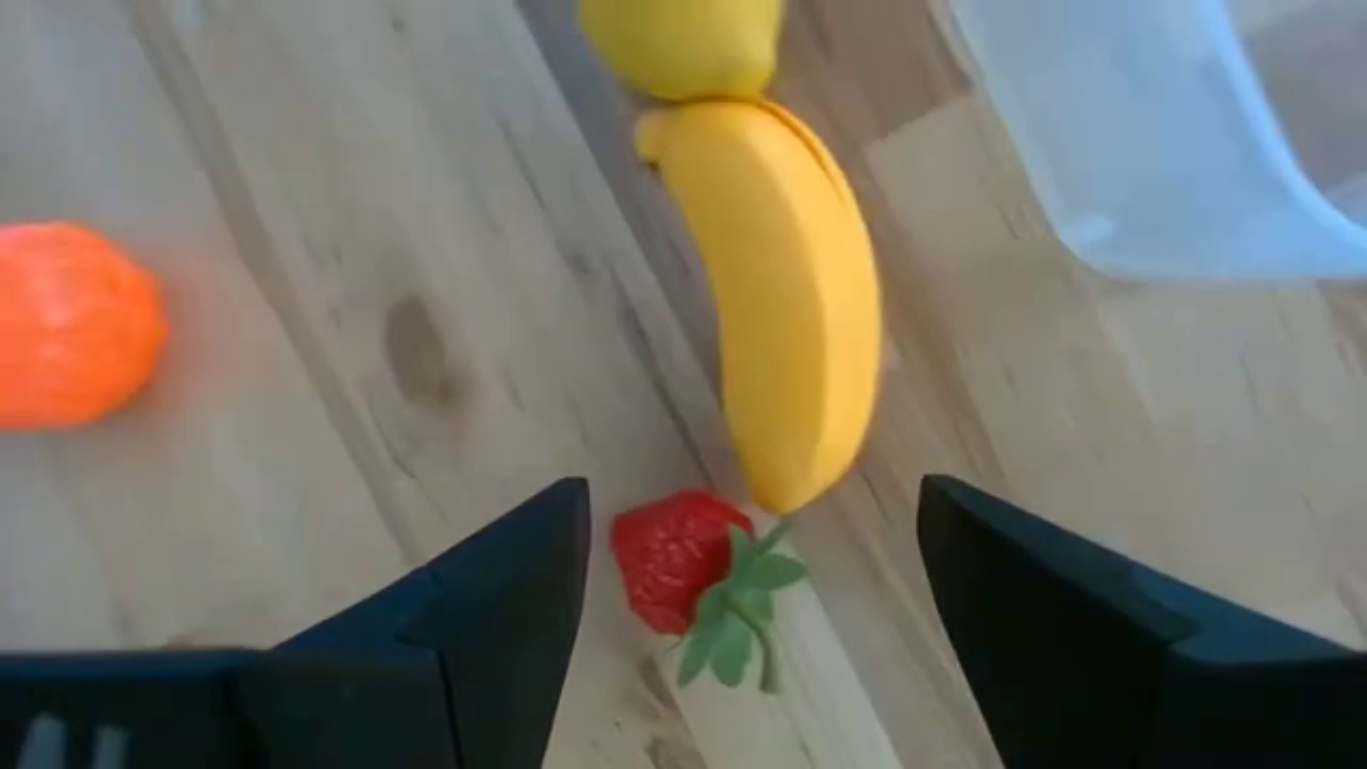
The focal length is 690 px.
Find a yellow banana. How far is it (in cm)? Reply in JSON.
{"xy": [757, 184], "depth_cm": 13.8}
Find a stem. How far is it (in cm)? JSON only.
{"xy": [772, 682], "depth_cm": 16.9}
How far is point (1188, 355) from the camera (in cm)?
15.7
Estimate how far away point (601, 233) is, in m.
0.176
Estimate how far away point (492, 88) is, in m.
0.179
